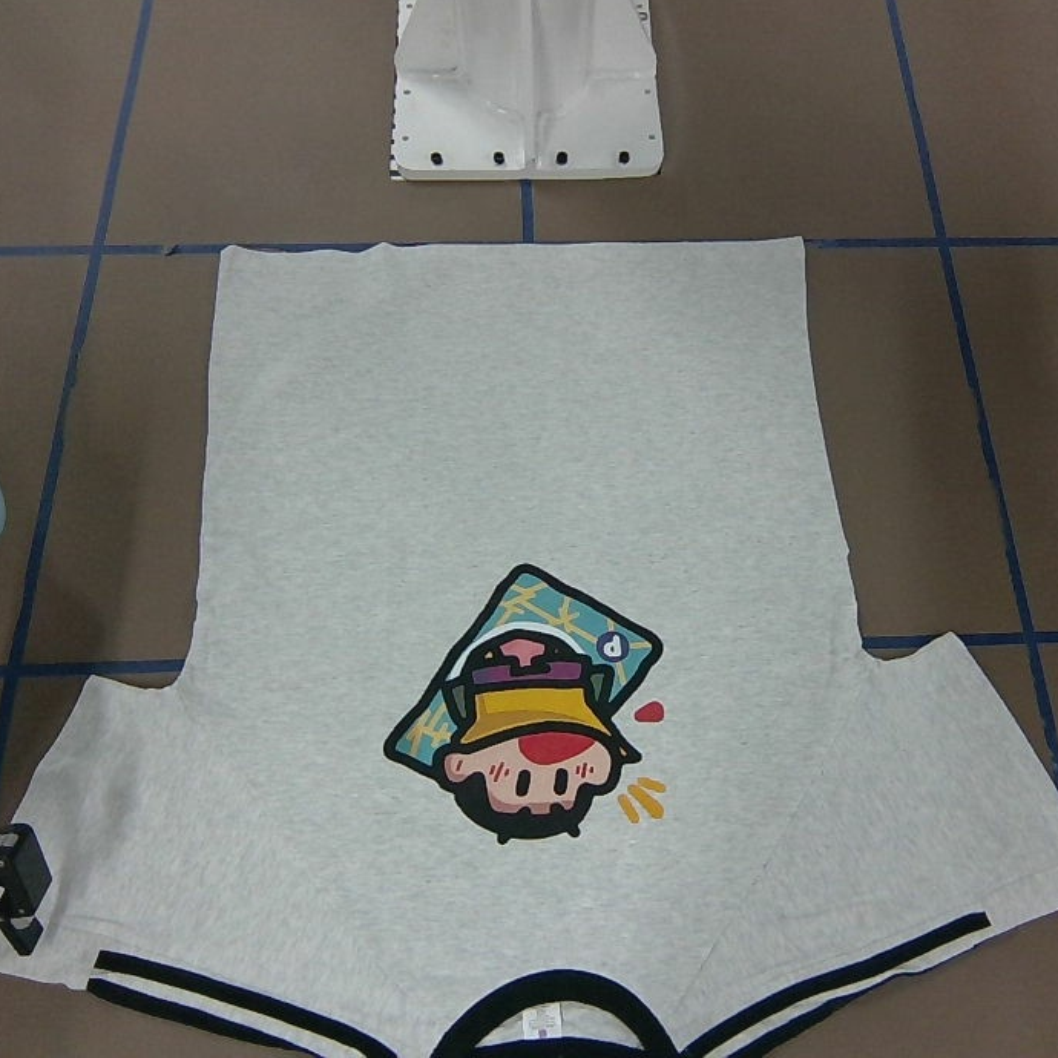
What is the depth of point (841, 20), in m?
1.14
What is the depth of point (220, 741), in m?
0.79
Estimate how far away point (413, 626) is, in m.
0.83
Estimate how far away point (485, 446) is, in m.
0.91
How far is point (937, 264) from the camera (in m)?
1.01
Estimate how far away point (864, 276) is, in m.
1.01
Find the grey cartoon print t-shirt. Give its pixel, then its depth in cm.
(526, 695), 81.6 cm
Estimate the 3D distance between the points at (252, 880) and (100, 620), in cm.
24.2
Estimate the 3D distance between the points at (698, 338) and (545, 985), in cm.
55.2
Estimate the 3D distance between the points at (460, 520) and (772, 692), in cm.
28.7
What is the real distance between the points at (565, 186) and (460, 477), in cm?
32.9
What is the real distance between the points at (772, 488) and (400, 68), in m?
0.57
